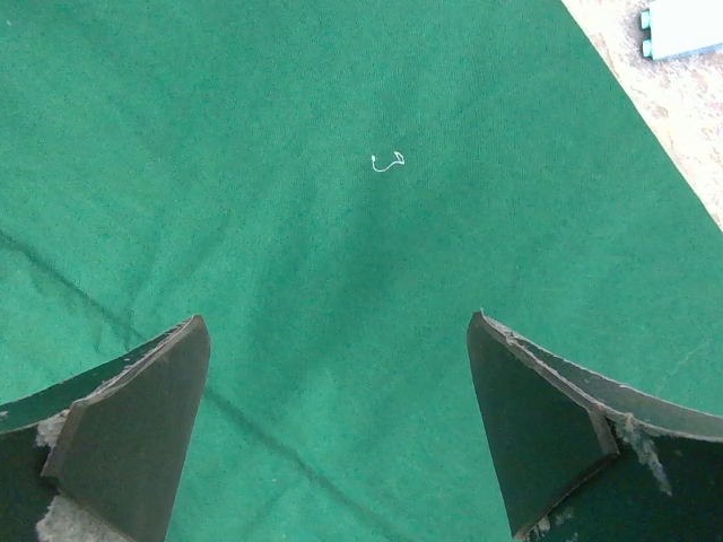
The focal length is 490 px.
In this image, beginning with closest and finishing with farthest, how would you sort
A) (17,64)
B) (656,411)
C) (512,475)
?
(656,411) → (512,475) → (17,64)

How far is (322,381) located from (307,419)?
23 mm

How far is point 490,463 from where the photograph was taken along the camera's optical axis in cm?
31.3

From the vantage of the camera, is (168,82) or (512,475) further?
(168,82)

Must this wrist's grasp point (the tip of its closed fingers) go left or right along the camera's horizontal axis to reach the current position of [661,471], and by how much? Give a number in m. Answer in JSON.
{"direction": "right", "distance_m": 0.045}

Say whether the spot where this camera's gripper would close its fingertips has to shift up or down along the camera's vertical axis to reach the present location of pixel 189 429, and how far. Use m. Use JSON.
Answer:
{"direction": "down", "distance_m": 0.026}

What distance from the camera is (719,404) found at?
36.7 cm

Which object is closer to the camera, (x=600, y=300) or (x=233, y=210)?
(x=233, y=210)

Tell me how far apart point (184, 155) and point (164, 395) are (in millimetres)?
158

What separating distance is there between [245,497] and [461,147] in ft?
0.756

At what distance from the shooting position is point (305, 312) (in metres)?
0.264

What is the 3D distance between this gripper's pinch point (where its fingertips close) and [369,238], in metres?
0.126

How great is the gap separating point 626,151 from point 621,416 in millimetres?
284

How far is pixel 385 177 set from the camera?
26.7 cm

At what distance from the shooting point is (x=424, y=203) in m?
0.276

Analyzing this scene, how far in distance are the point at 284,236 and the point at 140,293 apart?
0.077 m

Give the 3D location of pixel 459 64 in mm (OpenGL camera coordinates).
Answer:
(54, 114, -271)

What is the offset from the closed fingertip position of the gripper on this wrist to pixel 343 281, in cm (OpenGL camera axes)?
(-0.2, 1.1, -11.9)

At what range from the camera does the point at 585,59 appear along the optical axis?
0.294 m

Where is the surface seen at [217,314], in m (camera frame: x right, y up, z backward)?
(-0.075, -0.023, -0.250)

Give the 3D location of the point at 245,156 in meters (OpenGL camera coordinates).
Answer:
(-0.059, 0.058, -0.244)

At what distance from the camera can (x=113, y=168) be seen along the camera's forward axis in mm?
227

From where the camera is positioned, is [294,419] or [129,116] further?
[294,419]

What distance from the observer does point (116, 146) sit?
0.742 ft

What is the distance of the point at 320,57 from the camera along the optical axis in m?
0.248

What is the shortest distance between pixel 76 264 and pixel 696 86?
1.255ft

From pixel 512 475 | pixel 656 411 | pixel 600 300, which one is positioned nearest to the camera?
pixel 656 411
